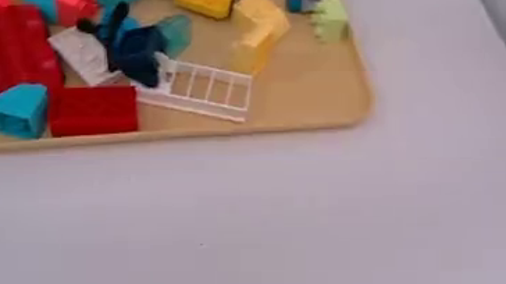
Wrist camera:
If the hand sits mid-frame, which side of it, left or right, has less room to spare because of the turquoise angled block seen at (x=20, y=109)?
Answer: left
Does a push to the left in the image carry the small red block seen at (x=103, y=109) toward or away from the turquoise angled block seen at (x=20, y=109)?
Answer: toward
Would turning the camera to the left make the small red block seen at (x=103, y=109) drift toward the edge of the frame?
Answer: no
